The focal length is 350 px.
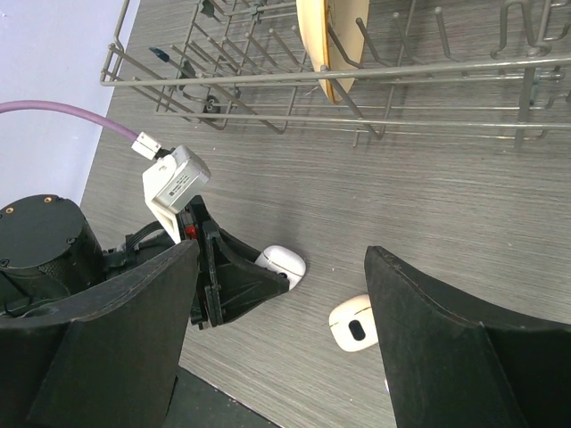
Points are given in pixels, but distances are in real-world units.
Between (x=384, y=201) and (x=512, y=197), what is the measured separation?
0.354ft

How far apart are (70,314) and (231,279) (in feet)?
0.78

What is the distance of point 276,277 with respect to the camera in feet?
1.11

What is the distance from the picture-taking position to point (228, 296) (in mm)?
314

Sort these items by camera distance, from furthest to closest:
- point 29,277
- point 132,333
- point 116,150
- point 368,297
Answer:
point 116,150 → point 368,297 → point 29,277 → point 132,333

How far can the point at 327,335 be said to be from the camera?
350 mm

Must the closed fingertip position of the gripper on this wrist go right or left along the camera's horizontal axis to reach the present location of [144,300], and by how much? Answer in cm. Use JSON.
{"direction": "left", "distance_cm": 3.6}

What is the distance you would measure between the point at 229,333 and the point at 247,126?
260 mm

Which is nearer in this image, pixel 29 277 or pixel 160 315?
pixel 160 315

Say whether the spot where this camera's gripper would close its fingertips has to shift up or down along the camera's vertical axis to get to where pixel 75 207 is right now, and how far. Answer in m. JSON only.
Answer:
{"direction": "up", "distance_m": 0.022}

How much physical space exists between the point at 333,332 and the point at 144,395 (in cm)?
25.5

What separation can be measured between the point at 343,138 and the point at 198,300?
22.5cm

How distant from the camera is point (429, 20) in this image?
0.35m

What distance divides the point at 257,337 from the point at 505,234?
0.877ft

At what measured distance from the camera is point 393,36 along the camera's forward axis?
1.223ft

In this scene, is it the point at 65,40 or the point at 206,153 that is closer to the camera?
the point at 206,153

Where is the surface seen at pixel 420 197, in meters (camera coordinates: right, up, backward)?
(0.127, 0.015, -0.330)

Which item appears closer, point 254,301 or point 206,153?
point 254,301

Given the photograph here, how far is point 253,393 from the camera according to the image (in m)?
0.38

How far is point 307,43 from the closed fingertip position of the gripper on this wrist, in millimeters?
162

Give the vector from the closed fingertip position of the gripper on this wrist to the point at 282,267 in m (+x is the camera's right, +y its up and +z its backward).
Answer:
(-0.002, -0.038, -0.211)

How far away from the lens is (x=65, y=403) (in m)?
0.07

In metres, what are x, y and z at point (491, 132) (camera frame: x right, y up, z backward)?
(0.183, 0.073, -0.310)

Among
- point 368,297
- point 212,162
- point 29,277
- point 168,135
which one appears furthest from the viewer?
point 168,135

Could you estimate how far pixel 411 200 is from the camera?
33.3 centimetres

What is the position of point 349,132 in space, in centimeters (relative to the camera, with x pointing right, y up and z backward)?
(6.8, 8.8, -38.0)

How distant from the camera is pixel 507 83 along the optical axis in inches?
12.20
